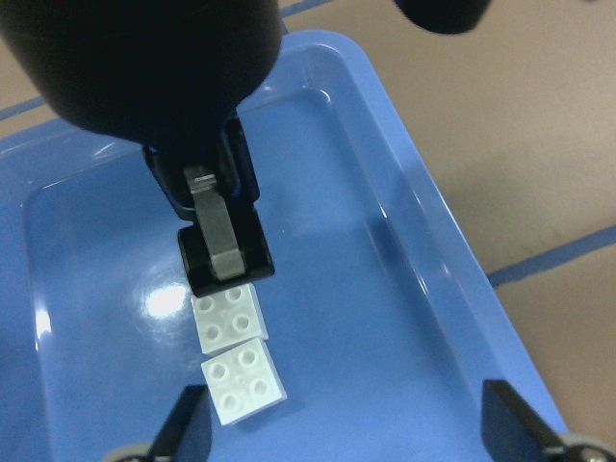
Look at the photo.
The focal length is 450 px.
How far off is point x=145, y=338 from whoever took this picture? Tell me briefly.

Maybe 256 mm.

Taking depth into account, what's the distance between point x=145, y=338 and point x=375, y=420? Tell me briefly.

It's about 135 mm.

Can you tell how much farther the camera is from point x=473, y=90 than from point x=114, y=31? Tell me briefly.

Around 207 mm deeper.

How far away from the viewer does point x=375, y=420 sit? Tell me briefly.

228 mm, roughly.

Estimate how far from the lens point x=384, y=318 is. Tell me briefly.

Estimated at 246 mm.

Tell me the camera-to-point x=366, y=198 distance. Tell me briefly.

The camera is 272 mm from point x=366, y=198.

